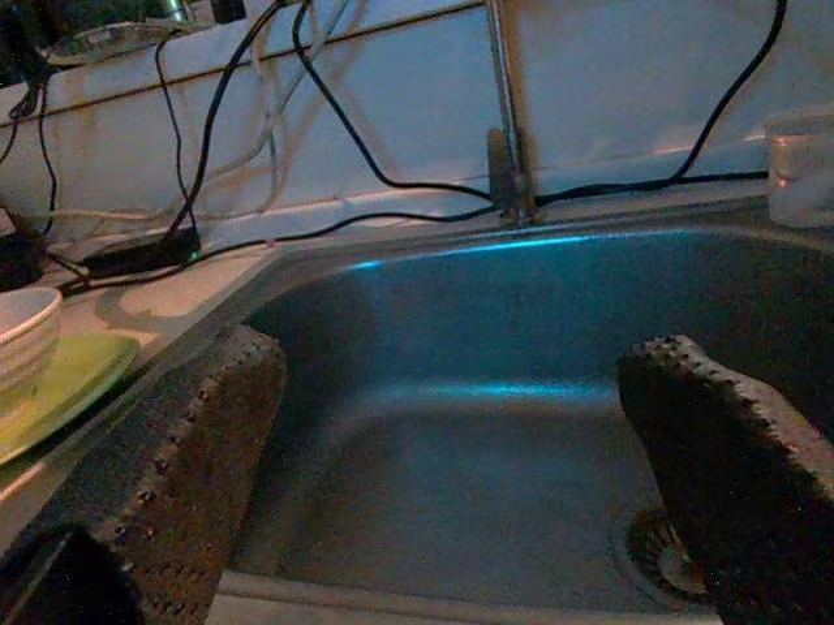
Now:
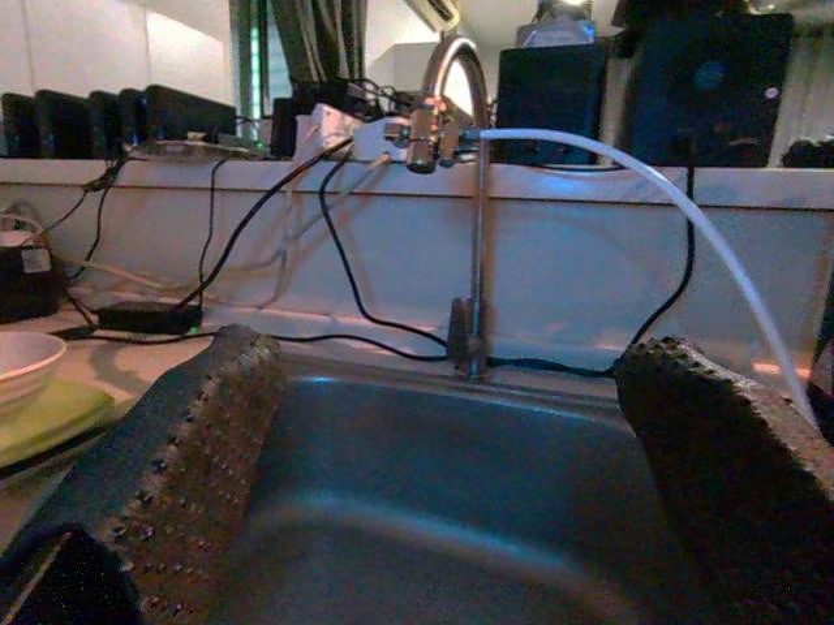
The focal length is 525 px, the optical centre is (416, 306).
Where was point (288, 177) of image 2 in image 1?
[247, 39]
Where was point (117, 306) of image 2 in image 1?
[103, 251]
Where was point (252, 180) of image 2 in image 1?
[205, 58]
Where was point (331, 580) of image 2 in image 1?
[426, 467]
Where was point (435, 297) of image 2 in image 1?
[462, 142]
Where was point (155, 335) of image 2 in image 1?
[155, 270]
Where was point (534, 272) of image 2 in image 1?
[569, 82]
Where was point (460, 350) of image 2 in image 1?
[506, 192]
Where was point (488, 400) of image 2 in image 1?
[549, 241]
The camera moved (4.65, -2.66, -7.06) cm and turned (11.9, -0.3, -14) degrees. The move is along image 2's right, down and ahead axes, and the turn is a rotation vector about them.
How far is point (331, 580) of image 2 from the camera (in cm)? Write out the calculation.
Same point in image 1: (426, 467)
Lens distortion: small
Without the rotation = (426, 467) rotated by (-11.9, 0.3, 14) degrees = (373, 593)
Disparity in x = 373 - 331 = 42 px
Pixels from centre = 373 - 416 = -43 px
Depth = (focal length * move right - pixels from centre * move ahead) / disparity = (525 * 4.65 - (-43) * (-7.06)) / 42 = (2441.25 - 303.58) / 42 = 2137.67 / 42 = 50.9 cm
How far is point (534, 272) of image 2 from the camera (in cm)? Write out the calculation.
Same point in image 1: (569, 82)
Lens distortion: small
Without the rotation = (569, 82) rotated by (-11.9, 0.3, 14) degrees = (598, 241)
Disparity in x = 598 - 534 = 64 px
Pixels from centre = 598 - 416 = 182 px
Depth = (focal length * move right - pixels from centre * move ahead) / disparity = (525 * 4.65 - 182 * (-7.06)) / 64 = (2441.25 - (-1284.92)) / 64 = 3726.17 / 64 = 58.2 cm
